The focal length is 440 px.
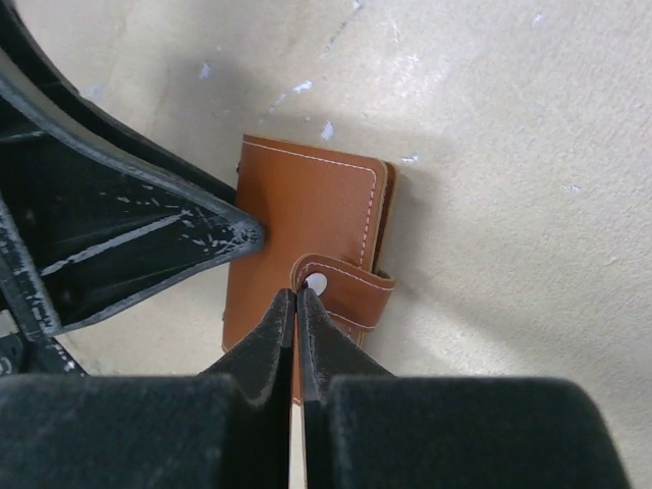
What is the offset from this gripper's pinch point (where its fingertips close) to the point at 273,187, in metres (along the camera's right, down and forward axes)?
(-0.011, -0.040, 0.029)

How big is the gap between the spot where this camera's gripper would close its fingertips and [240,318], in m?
0.060

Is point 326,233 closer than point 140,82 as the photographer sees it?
Yes

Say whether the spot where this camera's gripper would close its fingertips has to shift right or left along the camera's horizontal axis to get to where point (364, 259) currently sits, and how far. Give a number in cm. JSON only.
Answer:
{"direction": "right", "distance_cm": 2.3}

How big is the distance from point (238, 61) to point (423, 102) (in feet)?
0.284

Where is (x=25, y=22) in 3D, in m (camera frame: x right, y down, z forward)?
(-0.183, -0.135, 0.258)

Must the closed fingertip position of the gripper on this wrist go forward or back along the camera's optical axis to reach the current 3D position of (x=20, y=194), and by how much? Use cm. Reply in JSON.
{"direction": "back", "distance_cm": 2.2}

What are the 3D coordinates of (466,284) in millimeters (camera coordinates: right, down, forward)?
(53, 15, 171)

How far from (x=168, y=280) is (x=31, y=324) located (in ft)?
0.148

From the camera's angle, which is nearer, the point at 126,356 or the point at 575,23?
the point at 575,23

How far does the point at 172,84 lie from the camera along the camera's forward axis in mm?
216

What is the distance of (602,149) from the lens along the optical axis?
0.144 meters

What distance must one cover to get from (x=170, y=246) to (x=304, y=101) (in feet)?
0.269

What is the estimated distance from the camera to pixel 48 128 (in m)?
0.119

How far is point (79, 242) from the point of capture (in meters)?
0.140

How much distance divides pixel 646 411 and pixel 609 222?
6.5cm

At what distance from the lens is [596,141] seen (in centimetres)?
14.4

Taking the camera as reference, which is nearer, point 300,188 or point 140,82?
point 300,188

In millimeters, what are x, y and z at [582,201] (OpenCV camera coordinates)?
(83, -14, 149)

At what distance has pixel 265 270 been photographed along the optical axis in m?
0.184

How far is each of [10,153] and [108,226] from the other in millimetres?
35

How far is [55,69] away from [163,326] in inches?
5.84

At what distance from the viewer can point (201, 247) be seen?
163 millimetres

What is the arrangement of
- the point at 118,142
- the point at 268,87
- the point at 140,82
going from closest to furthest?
1. the point at 118,142
2. the point at 268,87
3. the point at 140,82

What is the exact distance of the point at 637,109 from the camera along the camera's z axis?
138 mm

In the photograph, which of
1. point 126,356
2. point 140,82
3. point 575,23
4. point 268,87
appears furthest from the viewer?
point 126,356

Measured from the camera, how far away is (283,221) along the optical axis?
0.175 metres
